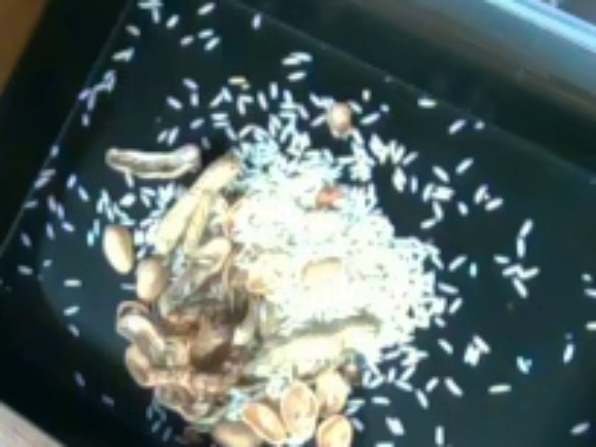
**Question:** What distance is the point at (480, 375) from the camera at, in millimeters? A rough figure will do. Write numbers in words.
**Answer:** three hundred fifty millimetres

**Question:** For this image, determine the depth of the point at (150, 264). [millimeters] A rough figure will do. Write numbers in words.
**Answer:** three hundred seventy-seven millimetres

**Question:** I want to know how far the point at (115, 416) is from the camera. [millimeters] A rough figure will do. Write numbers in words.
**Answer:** three hundred seventy-seven millimetres

